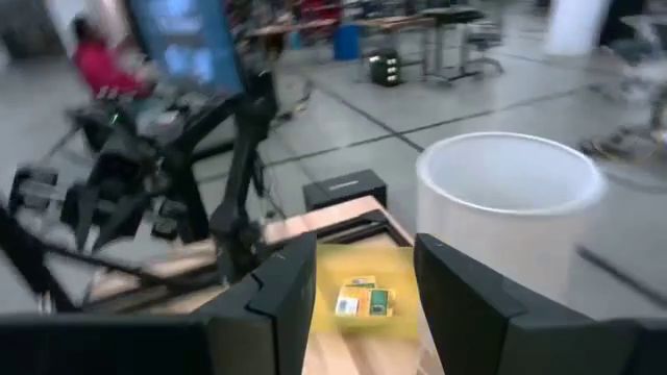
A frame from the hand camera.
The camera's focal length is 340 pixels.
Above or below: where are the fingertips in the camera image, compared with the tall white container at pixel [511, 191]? Below
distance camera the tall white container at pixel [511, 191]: 37.8 cm
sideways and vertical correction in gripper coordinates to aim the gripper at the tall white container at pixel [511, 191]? Right 18.9 cm; down 8.0 cm
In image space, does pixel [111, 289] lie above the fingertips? No
